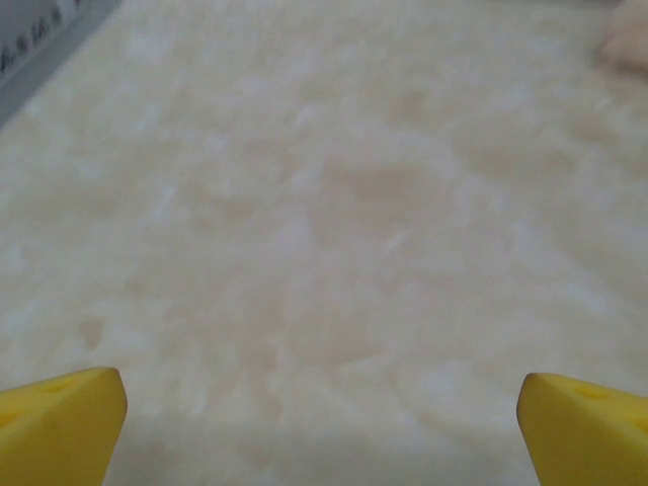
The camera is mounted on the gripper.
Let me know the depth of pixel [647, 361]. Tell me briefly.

0.156 m.

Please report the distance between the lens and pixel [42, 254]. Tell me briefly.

Maybe 0.178 m.

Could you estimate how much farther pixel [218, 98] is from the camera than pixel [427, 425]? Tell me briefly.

by 0.116 m

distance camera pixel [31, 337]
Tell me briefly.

0.154 m or so.

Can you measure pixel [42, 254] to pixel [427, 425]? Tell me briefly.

It's about 0.178 m.

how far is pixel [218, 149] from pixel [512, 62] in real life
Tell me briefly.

~0.229 m

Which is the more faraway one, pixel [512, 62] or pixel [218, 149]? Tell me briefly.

pixel [512, 62]

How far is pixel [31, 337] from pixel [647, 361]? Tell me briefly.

roughly 0.242 m

